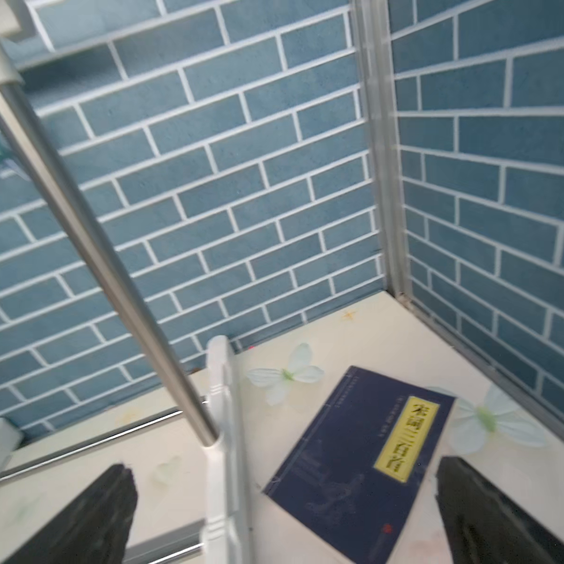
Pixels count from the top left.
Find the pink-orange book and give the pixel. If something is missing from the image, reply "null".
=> null
